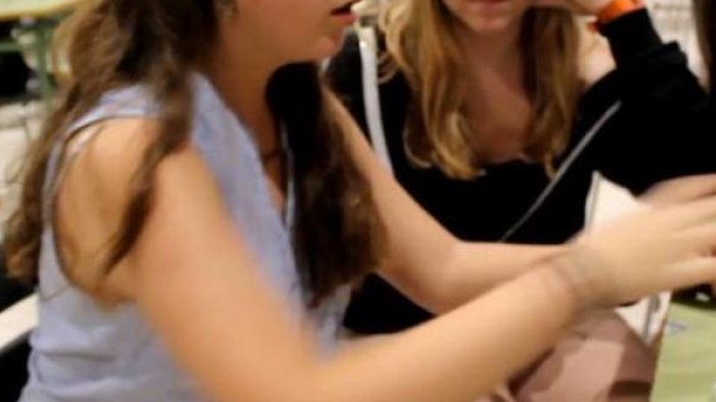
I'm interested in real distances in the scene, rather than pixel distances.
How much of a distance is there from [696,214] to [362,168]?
463mm

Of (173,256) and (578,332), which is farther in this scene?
(578,332)

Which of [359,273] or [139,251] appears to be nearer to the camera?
[139,251]

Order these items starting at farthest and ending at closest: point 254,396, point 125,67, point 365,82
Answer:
point 365,82 > point 125,67 > point 254,396

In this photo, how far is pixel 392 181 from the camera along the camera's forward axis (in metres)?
1.46

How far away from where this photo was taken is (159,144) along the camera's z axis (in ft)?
3.31

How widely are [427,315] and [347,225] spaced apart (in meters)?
0.35

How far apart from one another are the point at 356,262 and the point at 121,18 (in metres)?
0.38

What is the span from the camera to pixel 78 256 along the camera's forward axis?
1057 mm

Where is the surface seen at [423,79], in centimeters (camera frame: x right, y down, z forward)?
(9, -17, 165)

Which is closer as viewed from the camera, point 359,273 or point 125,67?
point 125,67

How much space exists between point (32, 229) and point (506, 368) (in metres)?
0.50

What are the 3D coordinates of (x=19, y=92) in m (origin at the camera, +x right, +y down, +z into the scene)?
(-1.38, -0.45, 4.84)

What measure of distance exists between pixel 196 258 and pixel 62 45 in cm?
37

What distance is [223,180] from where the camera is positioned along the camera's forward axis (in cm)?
113

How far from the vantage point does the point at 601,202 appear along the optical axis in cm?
383

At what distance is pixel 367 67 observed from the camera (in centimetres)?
166

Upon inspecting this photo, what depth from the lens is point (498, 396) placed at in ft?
4.96

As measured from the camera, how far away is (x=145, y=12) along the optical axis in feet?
3.66

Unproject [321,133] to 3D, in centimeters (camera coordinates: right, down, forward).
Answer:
(-4, -8, 132)

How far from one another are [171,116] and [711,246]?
0.50 metres

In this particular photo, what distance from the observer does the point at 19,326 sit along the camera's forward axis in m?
3.38

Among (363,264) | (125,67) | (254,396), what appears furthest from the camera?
(363,264)
